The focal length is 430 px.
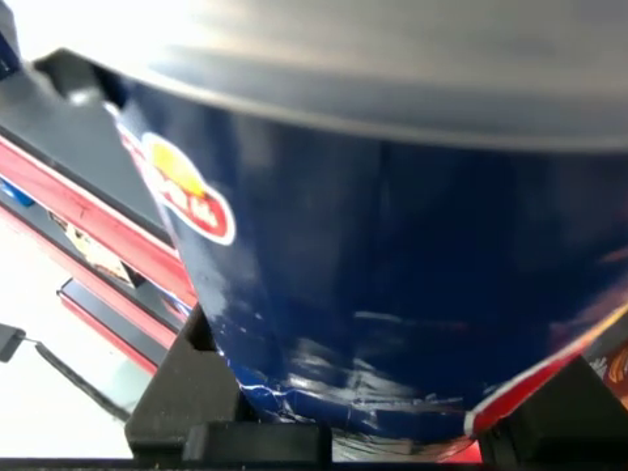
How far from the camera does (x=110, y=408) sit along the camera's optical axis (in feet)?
3.673

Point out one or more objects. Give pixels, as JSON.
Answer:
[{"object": "held can", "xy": [436, 262]}]

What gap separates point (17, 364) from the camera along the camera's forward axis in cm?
119.9

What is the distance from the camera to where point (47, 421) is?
1118mm

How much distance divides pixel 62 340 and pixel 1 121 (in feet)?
3.288

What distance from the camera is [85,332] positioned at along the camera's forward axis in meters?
1.219

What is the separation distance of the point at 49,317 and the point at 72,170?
1082 millimetres

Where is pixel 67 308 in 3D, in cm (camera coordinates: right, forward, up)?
(-71.5, 124.8, -21.1)

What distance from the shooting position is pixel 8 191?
2.797ft

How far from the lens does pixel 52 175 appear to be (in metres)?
0.363

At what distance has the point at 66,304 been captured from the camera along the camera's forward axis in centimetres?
122.6

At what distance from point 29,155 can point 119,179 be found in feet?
0.307

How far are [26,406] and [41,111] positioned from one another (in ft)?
3.473

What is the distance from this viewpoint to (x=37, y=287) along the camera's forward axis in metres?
1.277

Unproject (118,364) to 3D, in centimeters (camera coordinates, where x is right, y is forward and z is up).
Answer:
(-53.8, 118.0, -35.4)
